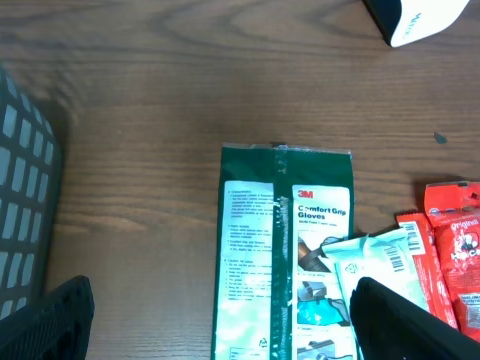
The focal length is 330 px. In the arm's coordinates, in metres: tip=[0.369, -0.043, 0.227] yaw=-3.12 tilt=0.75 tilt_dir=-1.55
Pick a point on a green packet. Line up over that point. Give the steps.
Green packet: pixel (287, 195)
Going straight down, the gripper lands at: (218, 282)
Error right in the picture ≈ 0.070 m
Error up in the picture ≈ 0.086 m
Picture right, in the arm's axes = (cos(yaw), sin(yaw)) = (cos(-3.12), sin(-3.12)) = (-1.000, -0.022)
Picture up, in the arm's axes = (-sin(yaw), cos(yaw)) = (0.022, -1.000)
Move = error right × picture right + error up × picture up = 0.070 × (-1.000, -0.022) + 0.086 × (0.022, -1.000) = (-0.068, -0.088) m
New position = tip + move = (0.369, -0.043) + (-0.068, -0.088) = (0.301, -0.131) m
Distance to move = √((-0.068)² + (-0.088)²) = 0.111 m
Lined up before moving (within 0.02 m)? 0.111 ≥ 0.02, so no
